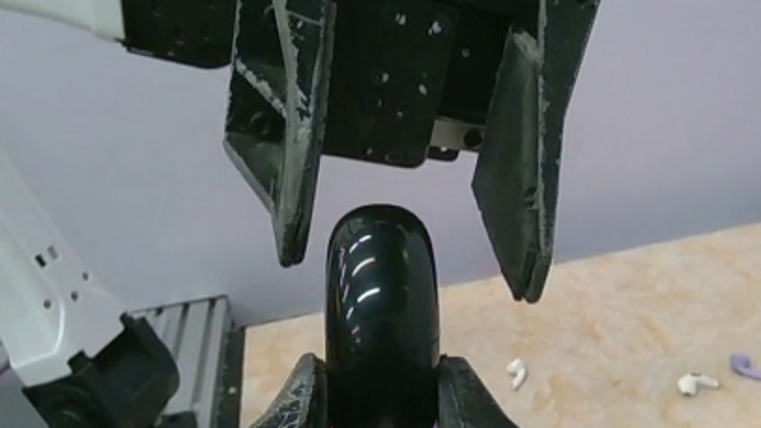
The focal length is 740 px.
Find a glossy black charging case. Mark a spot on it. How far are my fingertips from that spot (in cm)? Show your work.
Where the fingertips would meet: pixel (398, 371), depth ≈ 14.9 cm
Glossy black charging case: pixel (382, 324), depth ≈ 12.1 cm
Ahead = object depth − fingertip depth = 12.1 − 14.9 = -2.8 cm
Right of the fingertips ≈ -0.2 cm
Down from the fingertips ≈ -1.1 cm
Total distance = √(ahead² + right² + down²) = √((-2.8)² + (-0.2)² + (-1.1)²) = 3.0 cm
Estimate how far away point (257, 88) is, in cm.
18.7
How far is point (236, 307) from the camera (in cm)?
83.6
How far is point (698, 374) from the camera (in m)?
0.60
